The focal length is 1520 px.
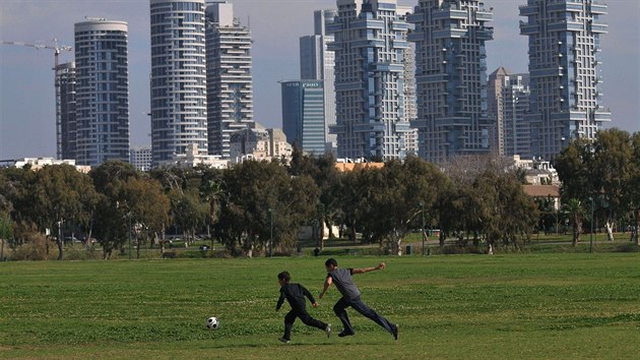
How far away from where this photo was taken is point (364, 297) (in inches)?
1847

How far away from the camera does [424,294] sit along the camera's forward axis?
47.5 meters

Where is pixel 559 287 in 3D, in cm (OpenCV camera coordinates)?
(780, 350, 4969)

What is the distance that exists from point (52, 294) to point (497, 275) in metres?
18.9

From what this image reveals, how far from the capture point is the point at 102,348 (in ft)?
101

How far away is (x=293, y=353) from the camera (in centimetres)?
2856

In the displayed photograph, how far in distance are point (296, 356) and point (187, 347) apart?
3.35 meters

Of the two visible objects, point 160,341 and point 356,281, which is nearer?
point 160,341

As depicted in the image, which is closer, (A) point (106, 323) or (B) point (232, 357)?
(B) point (232, 357)

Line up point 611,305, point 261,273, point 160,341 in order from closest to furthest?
1. point 160,341
2. point 611,305
3. point 261,273

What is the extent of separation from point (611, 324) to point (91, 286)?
96.7ft

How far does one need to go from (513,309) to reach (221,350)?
11.6 meters

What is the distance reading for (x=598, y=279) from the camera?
55156mm

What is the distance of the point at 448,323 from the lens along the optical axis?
34.7m

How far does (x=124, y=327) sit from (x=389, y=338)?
7482 millimetres

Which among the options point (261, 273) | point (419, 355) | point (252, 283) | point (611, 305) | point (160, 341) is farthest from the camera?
point (261, 273)

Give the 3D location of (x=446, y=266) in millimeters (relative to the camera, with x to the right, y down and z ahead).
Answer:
(6179, 4244, 74438)

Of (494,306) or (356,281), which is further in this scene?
(356,281)

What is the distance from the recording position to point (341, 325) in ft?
115

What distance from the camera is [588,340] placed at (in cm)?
2947

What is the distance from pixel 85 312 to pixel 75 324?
192 inches

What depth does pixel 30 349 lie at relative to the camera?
3091 centimetres

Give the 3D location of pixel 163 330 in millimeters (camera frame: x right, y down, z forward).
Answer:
(-3561, 3399, 34562)
